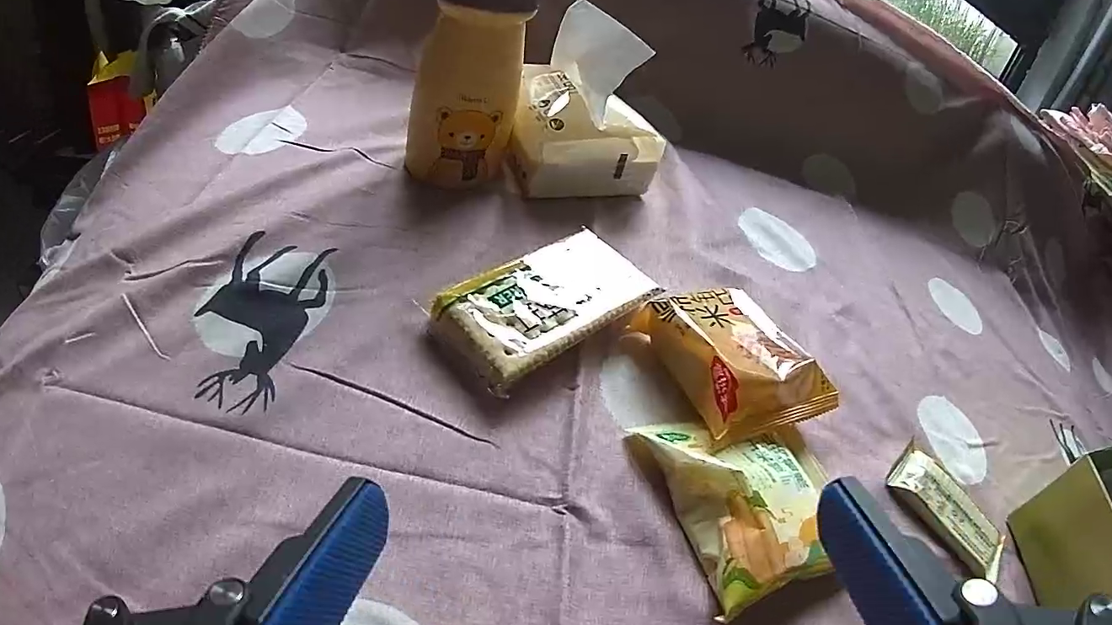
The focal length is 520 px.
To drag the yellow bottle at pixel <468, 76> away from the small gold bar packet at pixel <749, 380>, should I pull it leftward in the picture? Yes.
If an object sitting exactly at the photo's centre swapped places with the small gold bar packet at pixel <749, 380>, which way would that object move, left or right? Right.
